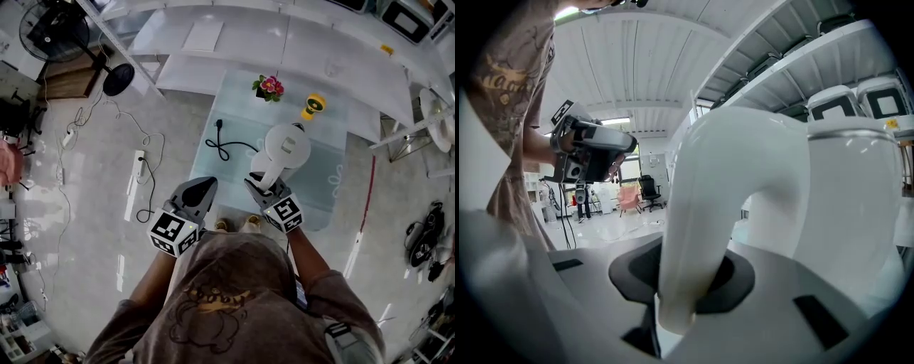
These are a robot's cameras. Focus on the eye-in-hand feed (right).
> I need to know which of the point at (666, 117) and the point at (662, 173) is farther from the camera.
the point at (662, 173)
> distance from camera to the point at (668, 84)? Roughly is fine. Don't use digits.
one hundred eighty-four centimetres
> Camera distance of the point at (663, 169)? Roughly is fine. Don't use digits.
three hundred eighty-one centimetres
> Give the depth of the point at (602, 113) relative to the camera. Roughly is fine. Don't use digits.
two hundred six centimetres
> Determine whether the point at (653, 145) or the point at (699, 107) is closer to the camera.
the point at (653, 145)
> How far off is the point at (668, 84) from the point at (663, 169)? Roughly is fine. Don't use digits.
two hundred sixty-two centimetres
